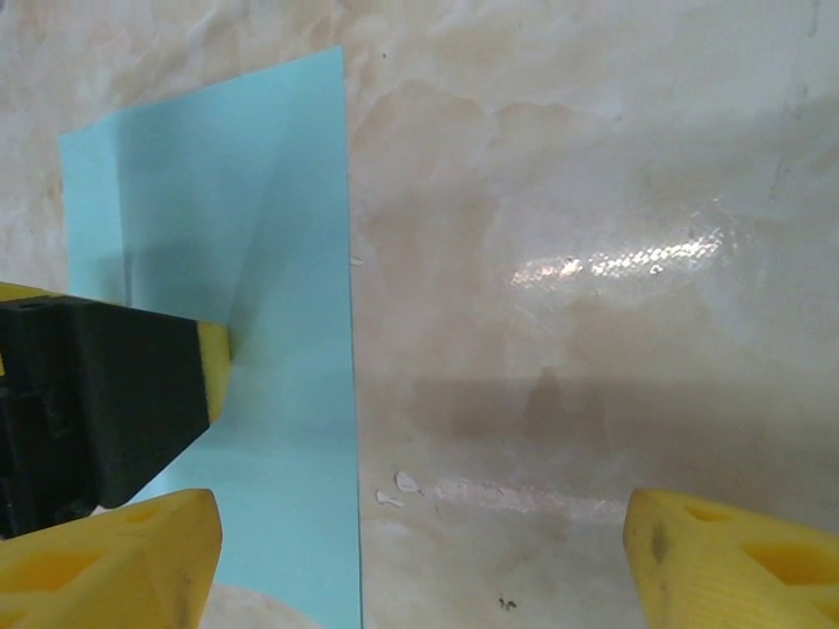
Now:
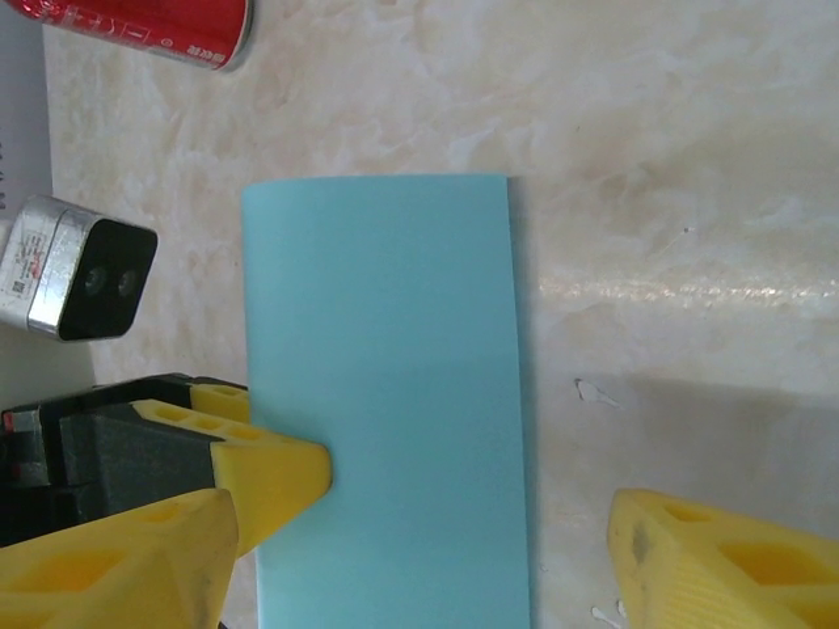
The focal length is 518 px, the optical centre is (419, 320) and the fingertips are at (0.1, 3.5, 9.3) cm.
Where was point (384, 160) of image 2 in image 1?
[136, 72]
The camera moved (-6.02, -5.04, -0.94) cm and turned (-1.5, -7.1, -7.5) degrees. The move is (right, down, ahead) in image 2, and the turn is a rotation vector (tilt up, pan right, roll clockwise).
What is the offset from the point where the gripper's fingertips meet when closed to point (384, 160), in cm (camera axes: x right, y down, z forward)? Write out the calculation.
Same point in image 1: (136, 72)
Lens distortion: small
Without the rotation = (136, 72) rotated by (1.5, 7.1, 7.5) degrees = (245, 39)
Parallax in x = 245 - 384 = -139 px
Pixels from centre = 245 - 419 = -174 px
Depth = (focal length * move right - pixels from centre * move ahead) / parallax = (518 * (-6.02) - (-174) * (-0.94)) / (-139) = (-3118.36 - 163.56) / (-139) = -3281.92 / (-139) = 23.6 cm
Right of the camera = (x - centre x) * depth / focal length = (384 - 419) * 23.6 / 518 = -1.6 cm
Down from the camera = (y - centre y) * depth / focal length = (160 - 320) * 23.6 / 518 = -7.3 cm
Offset = (right, down, depth) - fingertips = (-1.6, -7.3, 23.6) - (0.1, 3.5, 9.3) = (-1.7, -10.8, 14.3) cm
Between the fingers? no
